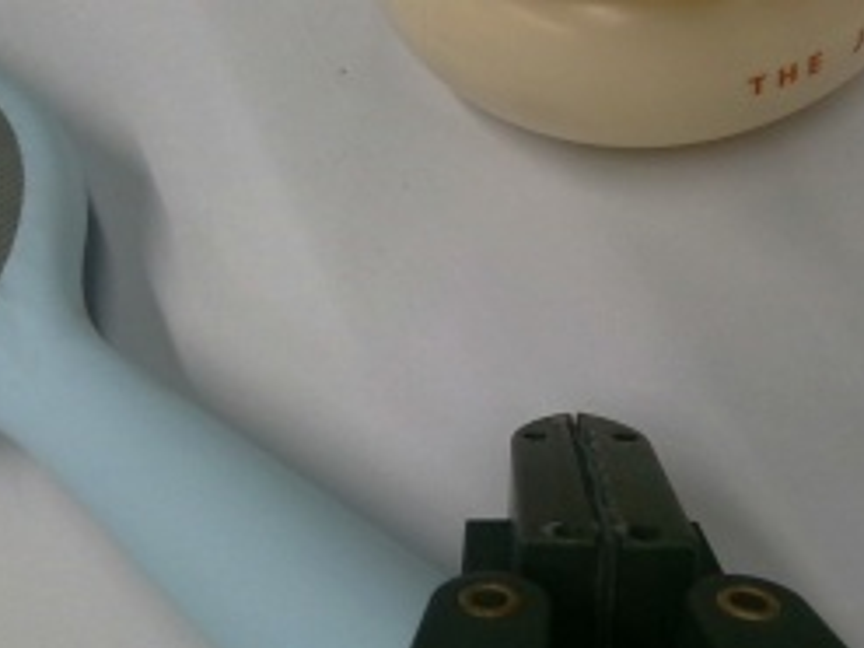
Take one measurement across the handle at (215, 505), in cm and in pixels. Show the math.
Real size ≈ 2.4 cm
Opposite edges: (162, 584), (253, 451)
Apparent size = √((253 − 162)² + (584 − 451)²) = 161 px
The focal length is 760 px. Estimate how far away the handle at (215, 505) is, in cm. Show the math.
Distance = focal length × real size / apparent size = 760 × 2.4 / 161 = 11.3 cm
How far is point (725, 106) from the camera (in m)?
0.114
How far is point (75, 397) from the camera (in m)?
0.121
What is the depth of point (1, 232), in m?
0.124
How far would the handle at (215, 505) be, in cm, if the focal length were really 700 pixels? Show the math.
Distance = focal length × real size / apparent size = 700 × 2.4 / 161 = 10.4 cm
